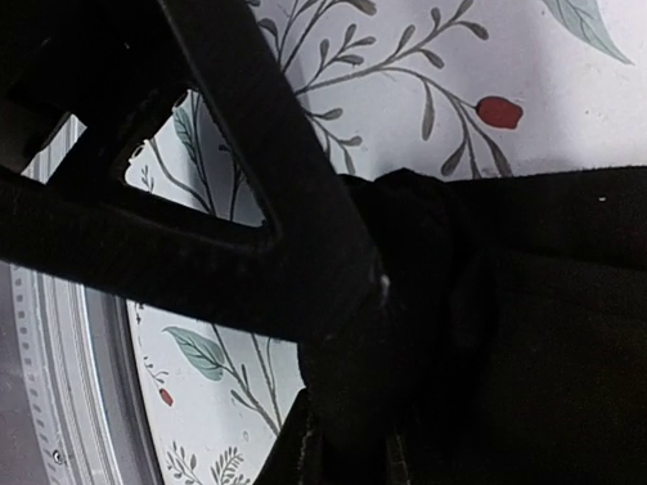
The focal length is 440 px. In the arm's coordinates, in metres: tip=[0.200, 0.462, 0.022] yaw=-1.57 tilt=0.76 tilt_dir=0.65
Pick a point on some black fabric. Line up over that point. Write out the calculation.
Black fabric: pixel (560, 341)
Going straight down, the gripper lands at: (355, 404)
Offset right in the picture ≈ 0.045 m
Offset up in the picture ≈ 0.015 m
Picture right, in the arm's axes = (cos(yaw), sin(yaw)) = (cos(-1.57), sin(-1.57)) = (0.001, -1.000)
Picture up, in the arm's axes = (-sin(yaw), cos(yaw)) = (1.000, 0.001)
Move = offset right × picture right + offset up × picture up = 0.045 × (0.001, -1.000) + 0.015 × (1.000, 0.001) = (0.015, -0.045) m
Target = tip + move = (0.200, 0.462) + (0.015, -0.045) = (0.215, 0.417) m
Distance to move = √(0.015² + (-0.045)²) = 0.047 m
Lined up before the move (within 0.02 m)? 0.047 ≥ 0.02, so no
